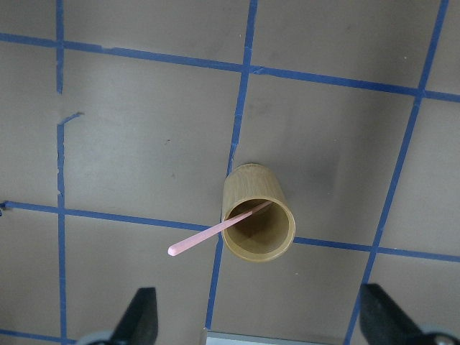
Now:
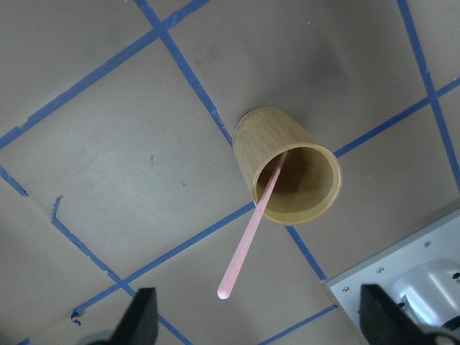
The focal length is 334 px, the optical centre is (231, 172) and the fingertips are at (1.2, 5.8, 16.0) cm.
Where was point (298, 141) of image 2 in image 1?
[281, 201]
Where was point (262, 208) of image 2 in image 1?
[226, 225]
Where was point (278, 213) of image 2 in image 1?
[230, 239]
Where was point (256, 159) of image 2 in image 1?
[246, 192]
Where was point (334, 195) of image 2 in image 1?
[276, 254]
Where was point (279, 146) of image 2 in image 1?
[267, 195]
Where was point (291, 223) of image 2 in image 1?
[233, 252]
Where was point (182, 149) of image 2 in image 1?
[193, 152]
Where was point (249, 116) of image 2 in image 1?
[254, 166]
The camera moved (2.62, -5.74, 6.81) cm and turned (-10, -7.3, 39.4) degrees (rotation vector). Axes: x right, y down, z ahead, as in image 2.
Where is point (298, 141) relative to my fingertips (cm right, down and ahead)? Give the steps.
In image 1: (281, 201)
Lens distortion: small
With the camera's turn undone = (281, 201) rotated by (10, 7.3, -39.4) degrees = (311, 93)
Parallax in y = 93 - 141 = -48 px
Pixels from centre = 93 - 172 = -79 px
Depth = (focal length · move down - pixels from centre · move ahead) / parallax = (334 · (-5.74) - (-79) · 6.81) / (-48) = (-1917.16 - (-537.99)) / (-48) = -1379.17 / (-48) = 28.7 cm
Right of the camera = (x - centre x) · depth / focal length = (298 - 231) · 28.7 / 334 = 5.8 cm
Down from the camera = (y - centre y) · depth / focal length = (141 - 172) · 28.7 / 334 = -2.7 cm
Offset = (right, down, depth) - fingertips = (5.8, -2.7, 28.7) - (1.2, 5.8, 16.0) = (4.6, -8.5, 12.7) cm
Would the fingertips close on that exact spot? no
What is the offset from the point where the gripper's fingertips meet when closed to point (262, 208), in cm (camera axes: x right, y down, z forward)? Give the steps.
In image 1: (226, 225)
Lens distortion: small
With the camera's turn undone = (226, 225) rotated by (10, 7.3, -39.4) degrees = (281, 148)
Parallax in y = 148 - 208 = -60 px
Pixels from centre = 148 - 172 = -24 px
Depth = (focal length · move down - pixels from centre · move ahead) / parallax = (334 · (-5.74) - (-24) · 6.81) / (-60) = (-1917.16 - (-163.44)) / (-60) = -1753.72 / (-60) = 29.2 cm
Right of the camera = (x - centre x) · depth / focal length = (262 - 231) · 29.2 / 334 = 2.7 cm
Down from the camera = (y - centre y) · depth / focal length = (208 - 172) · 29.2 / 334 = 3.1 cm
Offset = (right, down, depth) - fingertips = (2.7, 3.1, 29.2) - (1.2, 5.8, 16.0) = (1.5, -2.7, 13.2) cm
Would the fingertips close on that exact spot? no
